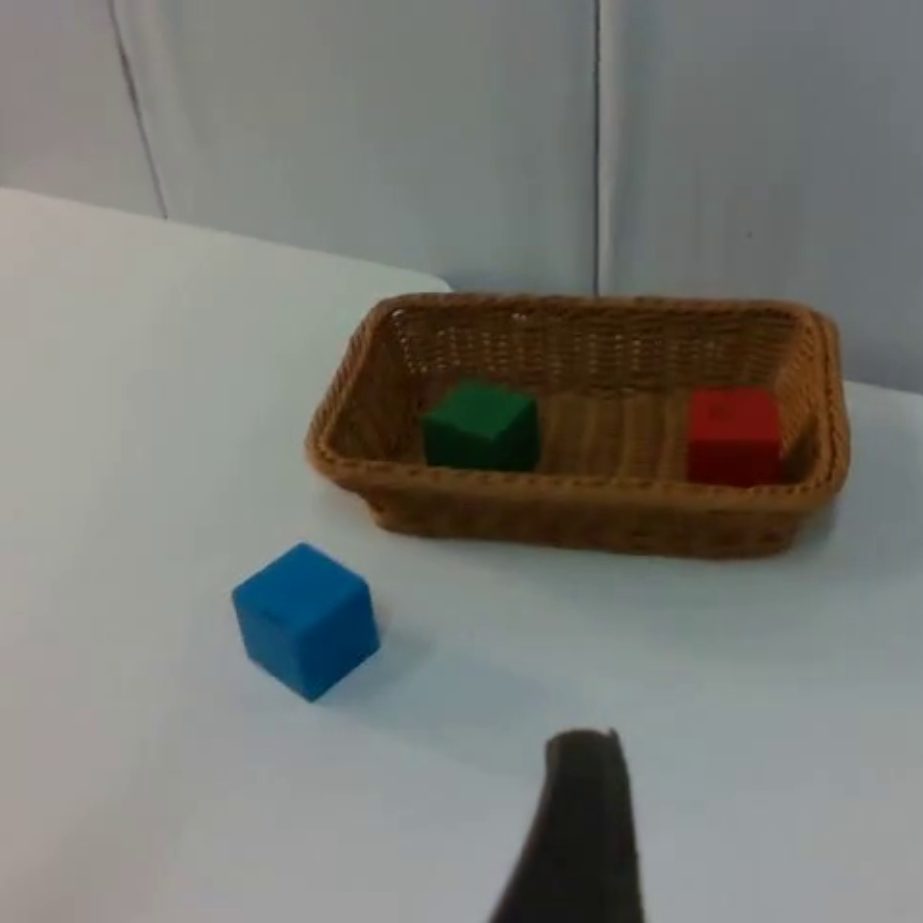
**Question:** A card covers exactly one half of the image, right or left. Which half must it be if the blue cube at [304, 610] is hidden?
**Answer:** left

**Question:** Would it be wrong to deny that the red cube at [735, 424] is to the right of the green cube at [483, 427], from the camera's perspective?
**Answer:** yes

**Question:** If the arm swaps the places of the blue cube at [304, 610] and the green cube at [483, 427], which way does the blue cube at [304, 610] travel in the image, right or left?
**Answer:** right

**Question:** For someone standing in front of the camera and facing it, is the basket at [612, 366] to their right or left?
**Answer:** left

